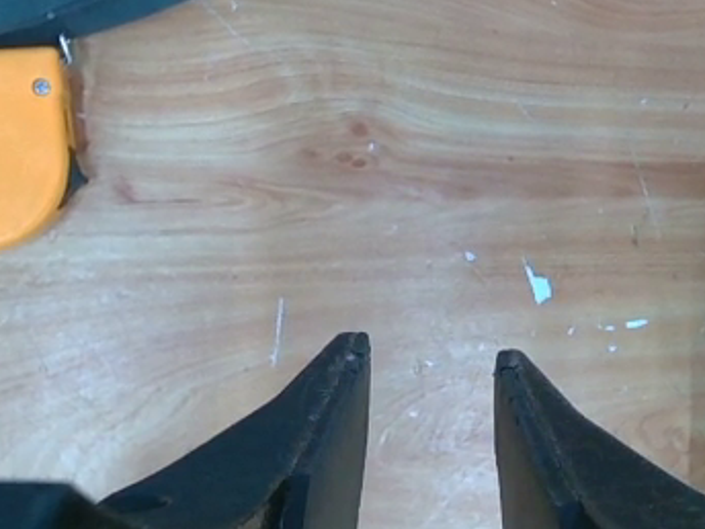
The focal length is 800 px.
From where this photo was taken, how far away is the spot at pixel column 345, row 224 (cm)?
27.2

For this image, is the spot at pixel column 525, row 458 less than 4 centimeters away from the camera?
no

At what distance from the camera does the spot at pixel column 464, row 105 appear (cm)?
27.8

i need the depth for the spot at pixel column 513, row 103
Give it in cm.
28.1

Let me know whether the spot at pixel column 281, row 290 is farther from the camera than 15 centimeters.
yes

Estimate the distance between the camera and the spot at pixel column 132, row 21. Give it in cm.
25.9

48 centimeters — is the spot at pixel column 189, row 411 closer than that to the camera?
yes

